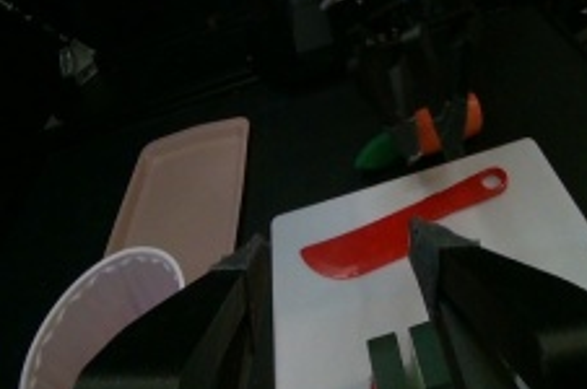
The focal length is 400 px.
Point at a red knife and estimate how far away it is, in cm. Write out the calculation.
Position in the image: (388, 234)
Edge pixels: (315, 269), (509, 185)
Size in the image = √((509 − 315)² + (269 − 185)²) = 211 px
Physical size ≈ 17.1 cm
Depth = focal length × physical size ÷ size in the image = 400 × 17.1 ÷ 211 = 32.4 cm
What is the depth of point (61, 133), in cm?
53.8
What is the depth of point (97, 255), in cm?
40.4
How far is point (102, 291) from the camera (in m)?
0.252
